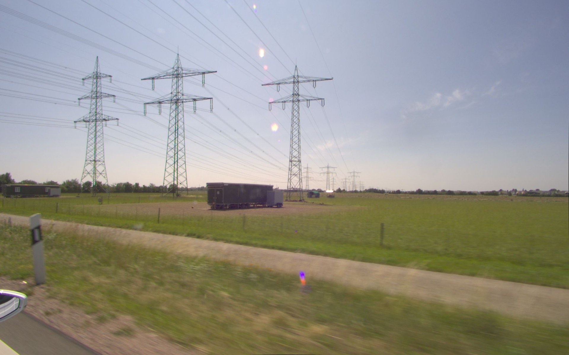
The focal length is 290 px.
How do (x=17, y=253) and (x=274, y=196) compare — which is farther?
(x=274, y=196)

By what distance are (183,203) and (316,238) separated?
137ft

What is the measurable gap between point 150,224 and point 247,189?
23060 millimetres

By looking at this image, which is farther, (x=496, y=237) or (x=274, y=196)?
(x=274, y=196)

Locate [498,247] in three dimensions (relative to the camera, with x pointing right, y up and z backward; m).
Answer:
(9.38, -2.73, -12.75)

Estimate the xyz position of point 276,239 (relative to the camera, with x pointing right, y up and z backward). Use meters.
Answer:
(-0.42, -2.74, -14.59)

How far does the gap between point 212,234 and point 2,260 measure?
384 inches

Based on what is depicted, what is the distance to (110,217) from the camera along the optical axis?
2407 cm

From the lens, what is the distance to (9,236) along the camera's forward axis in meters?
9.21

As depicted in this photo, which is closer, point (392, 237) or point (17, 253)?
point (17, 253)

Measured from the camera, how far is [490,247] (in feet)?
42.5

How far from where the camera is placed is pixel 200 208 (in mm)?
39786

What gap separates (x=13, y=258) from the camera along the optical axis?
20.4 feet

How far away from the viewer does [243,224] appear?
781 inches

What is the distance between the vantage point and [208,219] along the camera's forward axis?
22659mm

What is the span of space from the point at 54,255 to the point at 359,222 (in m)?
19.2

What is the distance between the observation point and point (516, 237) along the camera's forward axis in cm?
1567

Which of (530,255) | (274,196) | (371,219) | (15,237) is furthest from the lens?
(274,196)

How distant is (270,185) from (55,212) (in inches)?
1112

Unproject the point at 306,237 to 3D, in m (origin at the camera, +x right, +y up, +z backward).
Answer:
(1.12, -2.73, -15.04)

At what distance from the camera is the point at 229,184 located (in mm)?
38955

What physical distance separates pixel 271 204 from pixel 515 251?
34.9 m

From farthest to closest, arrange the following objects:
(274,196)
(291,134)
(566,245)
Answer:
(291,134)
(274,196)
(566,245)
